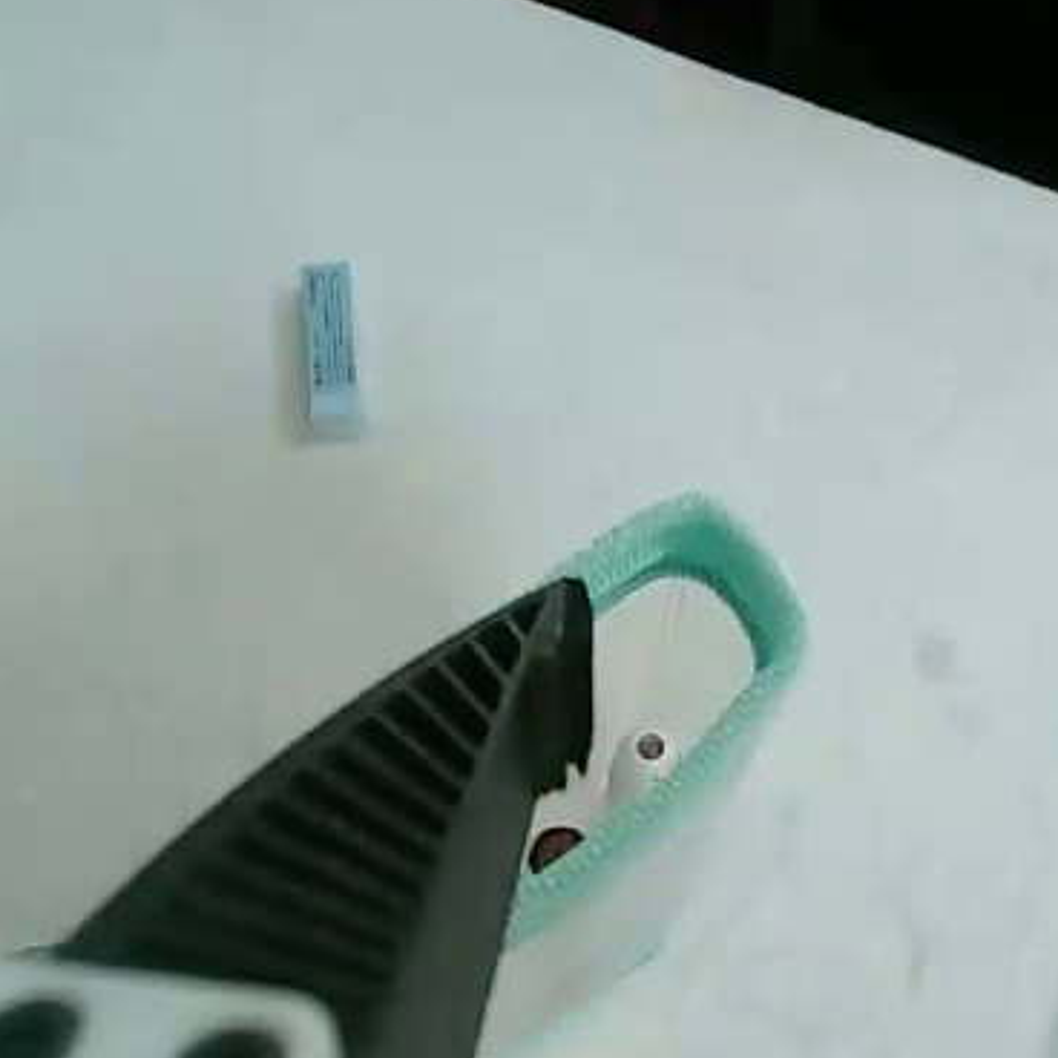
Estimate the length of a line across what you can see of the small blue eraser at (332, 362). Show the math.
Physical span ≈ 5.8 cm
Edge pixels: (326, 266), (337, 435)
Span in the image = √((337 - 326)² + (435 - 266)²) = 169 px
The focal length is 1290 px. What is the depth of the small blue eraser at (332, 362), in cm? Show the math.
Distance from the camera = focal length × physical span / span in the image = 1290 × 5.8 / 169 = 44.3 cm
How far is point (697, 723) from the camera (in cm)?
37.3
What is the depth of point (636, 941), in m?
0.345
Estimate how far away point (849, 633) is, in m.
0.388
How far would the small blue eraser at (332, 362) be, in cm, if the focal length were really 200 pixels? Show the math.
Distance from the camera = focal length × physical span / span in the image = 200 × 5.8 / 169 = 6.9 cm
